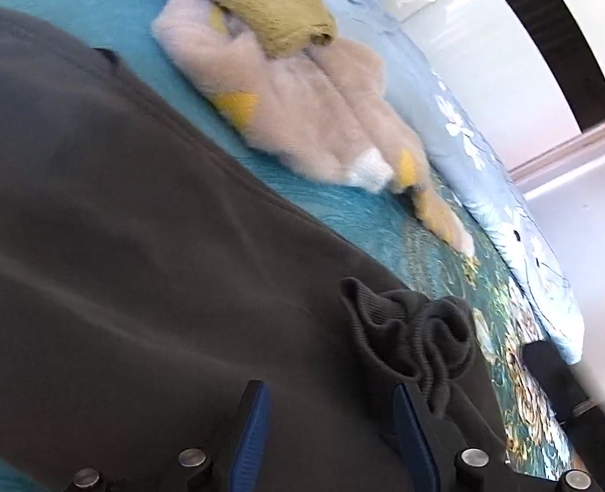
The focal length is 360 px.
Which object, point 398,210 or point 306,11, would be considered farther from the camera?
point 398,210

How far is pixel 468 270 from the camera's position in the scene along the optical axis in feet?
1.73

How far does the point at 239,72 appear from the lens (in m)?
0.26

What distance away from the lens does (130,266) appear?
0.15 meters

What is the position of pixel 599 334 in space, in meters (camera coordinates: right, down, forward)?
(2.190, 0.570, 1.918)

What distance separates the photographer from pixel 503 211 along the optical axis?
713mm

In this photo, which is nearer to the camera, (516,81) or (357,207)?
(357,207)

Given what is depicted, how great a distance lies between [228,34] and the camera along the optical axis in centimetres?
28.8

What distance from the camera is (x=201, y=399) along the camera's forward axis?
5.45 inches

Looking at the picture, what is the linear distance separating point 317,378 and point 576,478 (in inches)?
5.80

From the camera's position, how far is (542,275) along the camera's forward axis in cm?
84.7

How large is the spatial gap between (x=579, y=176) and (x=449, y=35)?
8.000ft

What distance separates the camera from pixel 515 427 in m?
0.41

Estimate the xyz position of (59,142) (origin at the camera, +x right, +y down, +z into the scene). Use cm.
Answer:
(-11.0, -5.1, 13.2)

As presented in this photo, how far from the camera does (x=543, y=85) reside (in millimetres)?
1424

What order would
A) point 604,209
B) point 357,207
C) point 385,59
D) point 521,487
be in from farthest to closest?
point 604,209 > point 385,59 > point 357,207 > point 521,487

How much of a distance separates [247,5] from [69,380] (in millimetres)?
319

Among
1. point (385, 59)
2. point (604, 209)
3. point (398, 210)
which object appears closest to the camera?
point (398, 210)

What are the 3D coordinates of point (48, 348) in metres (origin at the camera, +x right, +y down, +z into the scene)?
(-0.094, 0.033, 0.103)

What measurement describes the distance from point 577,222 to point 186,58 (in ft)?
11.27

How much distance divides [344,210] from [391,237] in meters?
0.07

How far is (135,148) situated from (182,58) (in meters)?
0.15

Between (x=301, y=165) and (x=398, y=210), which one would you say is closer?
(x=301, y=165)
